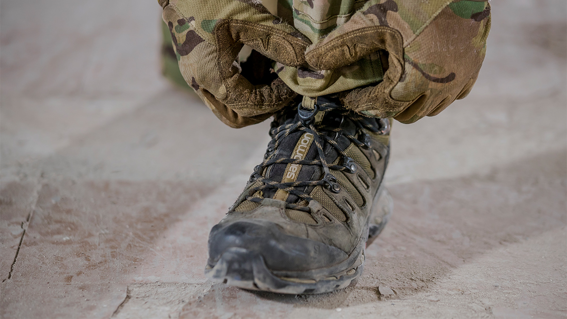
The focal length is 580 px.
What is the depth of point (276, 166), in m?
0.519
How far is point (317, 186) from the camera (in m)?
0.507
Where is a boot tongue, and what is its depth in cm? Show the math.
Position in the image: (300, 152)
Edge pixels: (270, 197), (333, 116)
Span in pixels = √((333 - 270)² + (197 - 116)²) = 103 px
Physical span ≈ 9.3 cm
Depth = focal length · physical span / span in pixels = 580 · 9.3 / 103 = 52.4 cm
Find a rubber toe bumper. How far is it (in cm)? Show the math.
Position in the image: (271, 247)
Edge pixels: (210, 236), (346, 258)
Span in pixels = √((346 - 210)² + (258 - 236)²) = 138 px
Physical span ≈ 10.4 cm
Depth = focal length · physical span / span in pixels = 580 · 10.4 / 138 = 43.7 cm
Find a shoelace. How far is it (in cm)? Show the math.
Position in the image: (318, 144)
Edge pixels: (246, 198), (381, 118)
Span in pixels = √((381 - 246)² + (198 - 118)²) = 157 px
Physical span ≈ 14.4 cm
Depth = focal length · physical span / span in pixels = 580 · 14.4 / 157 = 53.2 cm
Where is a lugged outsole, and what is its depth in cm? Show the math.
Position in the image: (266, 280)
Edge pixels: (211, 280), (388, 220)
Span in pixels = √((388 - 211)² + (280 - 220)²) = 187 px
Physical span ≈ 13.8 cm
Depth = focal length · physical span / span in pixels = 580 · 13.8 / 187 = 42.8 cm
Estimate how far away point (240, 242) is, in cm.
43.4
